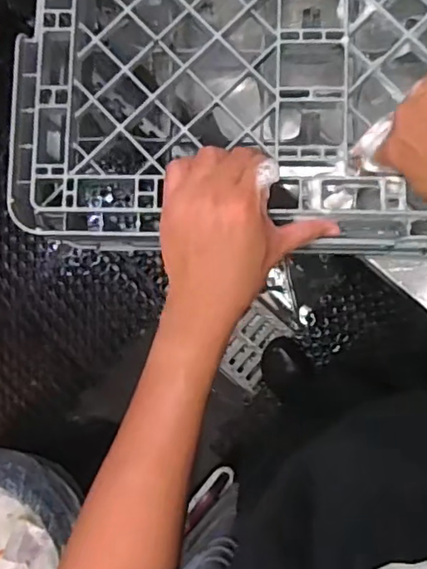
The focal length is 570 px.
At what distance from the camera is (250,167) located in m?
0.434

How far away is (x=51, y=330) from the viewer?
154.9 cm

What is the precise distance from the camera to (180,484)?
1.365ft

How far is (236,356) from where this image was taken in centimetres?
149.4

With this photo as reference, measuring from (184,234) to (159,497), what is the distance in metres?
0.191

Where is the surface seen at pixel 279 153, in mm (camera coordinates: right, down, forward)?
(56, -107, 462)

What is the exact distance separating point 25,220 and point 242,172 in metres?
0.195

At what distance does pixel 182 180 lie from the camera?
43.9 cm

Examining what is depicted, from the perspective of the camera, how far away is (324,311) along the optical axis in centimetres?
142.0

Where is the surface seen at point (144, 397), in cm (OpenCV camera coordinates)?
(-5.0, 8.6, 44.0)

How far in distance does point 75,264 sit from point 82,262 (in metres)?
0.021

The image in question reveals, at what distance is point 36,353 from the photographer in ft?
5.132

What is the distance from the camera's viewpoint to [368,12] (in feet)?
1.526

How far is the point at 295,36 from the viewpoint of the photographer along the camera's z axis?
0.466 metres

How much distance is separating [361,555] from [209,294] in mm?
209

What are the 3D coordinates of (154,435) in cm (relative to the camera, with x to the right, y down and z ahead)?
(-4.1, 10.8, 41.6)
